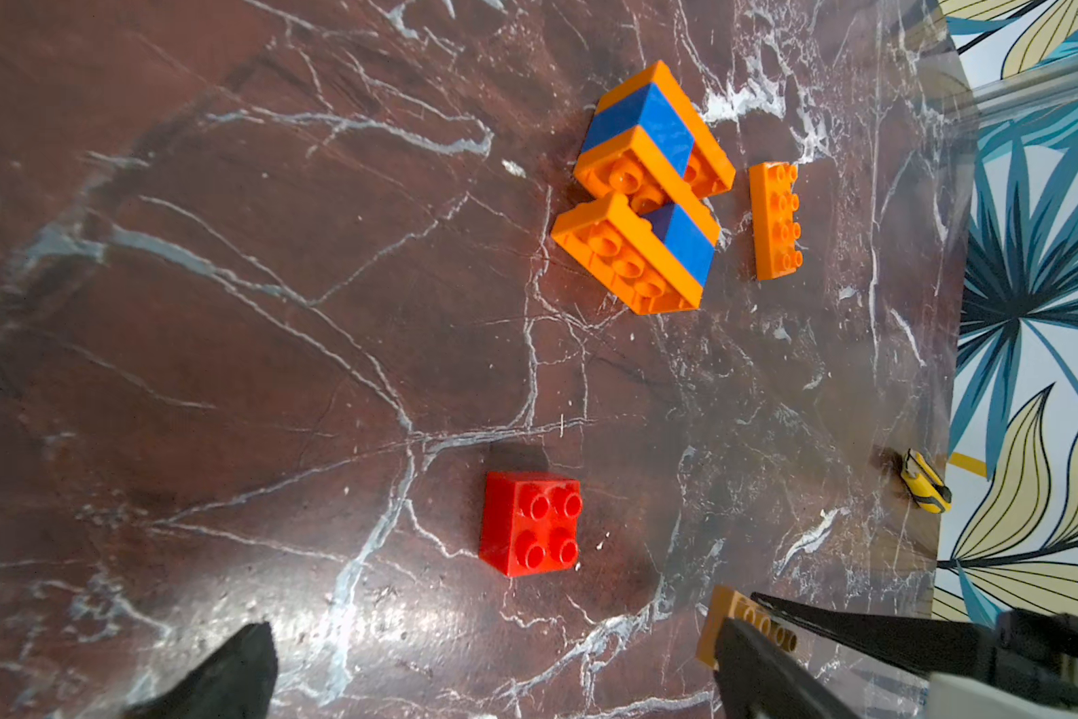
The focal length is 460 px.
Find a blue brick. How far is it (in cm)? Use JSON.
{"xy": [642, 109], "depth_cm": 17.3}
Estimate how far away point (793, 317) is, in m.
0.315
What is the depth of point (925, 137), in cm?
47.1
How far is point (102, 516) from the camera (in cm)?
11.1
